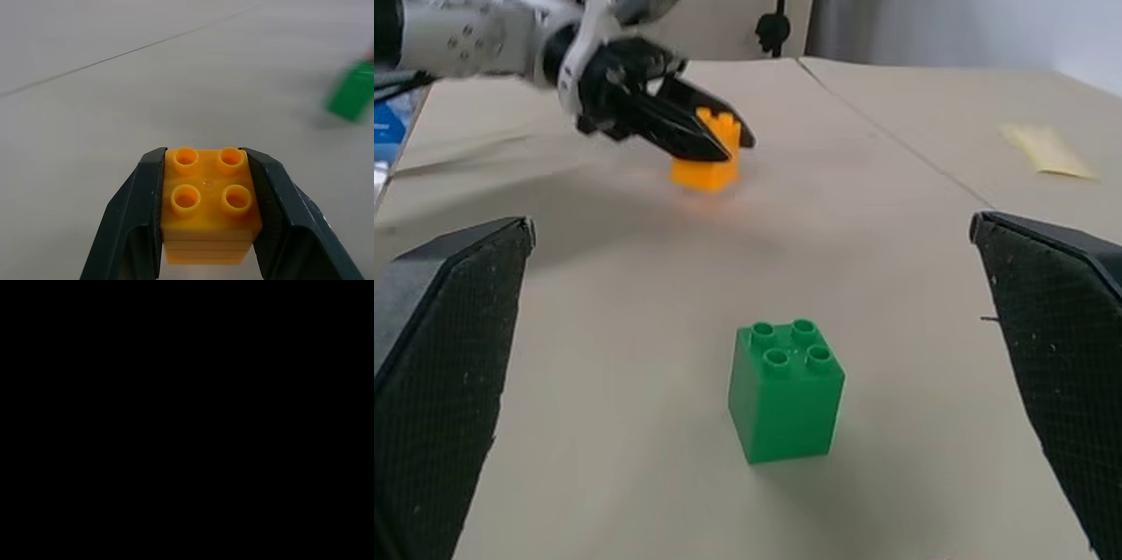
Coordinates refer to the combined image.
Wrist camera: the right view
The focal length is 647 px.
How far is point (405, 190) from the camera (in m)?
0.388
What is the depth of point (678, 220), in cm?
39.0
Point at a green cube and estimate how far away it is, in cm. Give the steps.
Pixel: (787, 390)
Edge pixels: (782, 323), (792, 457)
Size in pixels = √((792 - 782)² + (457 - 323)²) = 134 px
True size ≈ 4.8 cm
Depth = focal length · true size / size in pixels = 647 · 4.8 / 134 = 23.2 cm
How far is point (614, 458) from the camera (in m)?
0.227
